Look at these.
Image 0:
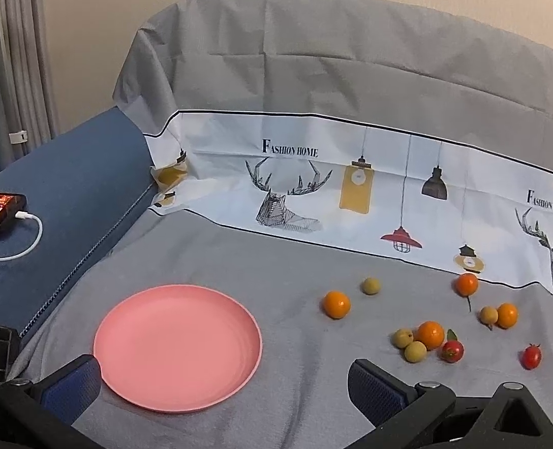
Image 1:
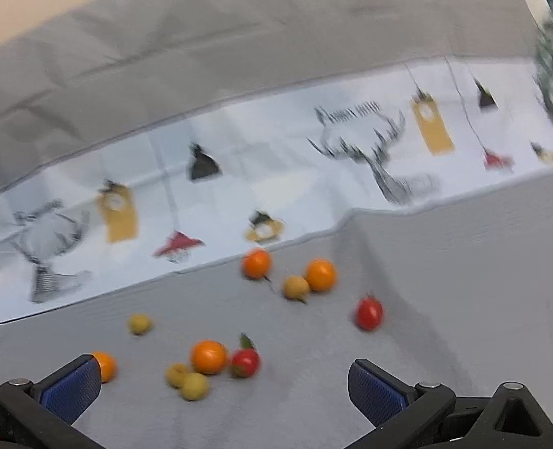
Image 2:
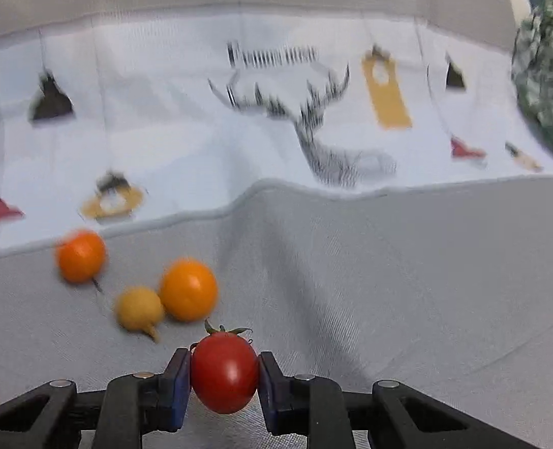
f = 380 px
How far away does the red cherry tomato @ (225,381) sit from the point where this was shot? 11.9 cm
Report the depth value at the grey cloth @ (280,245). 27.9 cm
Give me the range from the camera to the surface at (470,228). 35.0 cm
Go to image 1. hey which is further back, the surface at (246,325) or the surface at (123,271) the surface at (123,271)
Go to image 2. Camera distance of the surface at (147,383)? 9.1 cm
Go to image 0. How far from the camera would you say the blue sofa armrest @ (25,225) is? 39.6 cm
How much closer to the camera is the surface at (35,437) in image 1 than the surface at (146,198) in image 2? 28.1 cm
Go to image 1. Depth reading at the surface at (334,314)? 42.4 cm
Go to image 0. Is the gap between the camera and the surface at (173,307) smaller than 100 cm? yes
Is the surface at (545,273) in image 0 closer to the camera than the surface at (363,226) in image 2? no
